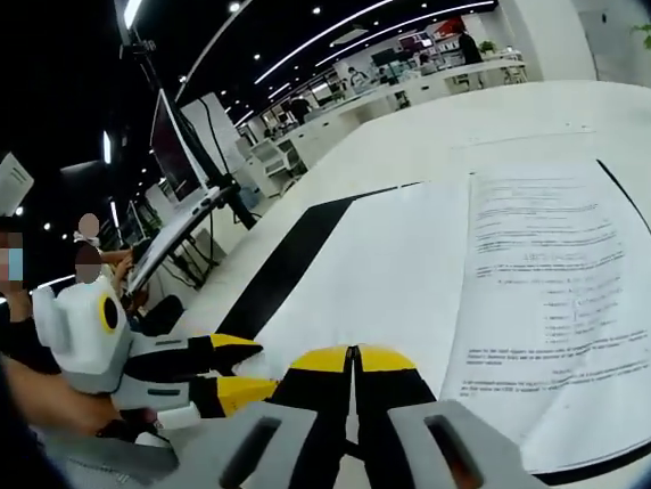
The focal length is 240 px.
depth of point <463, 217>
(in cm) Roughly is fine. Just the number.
20
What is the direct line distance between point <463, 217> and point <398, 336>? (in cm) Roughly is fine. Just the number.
13
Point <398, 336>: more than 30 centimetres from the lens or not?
Nope
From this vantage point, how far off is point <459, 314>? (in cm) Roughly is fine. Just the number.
14
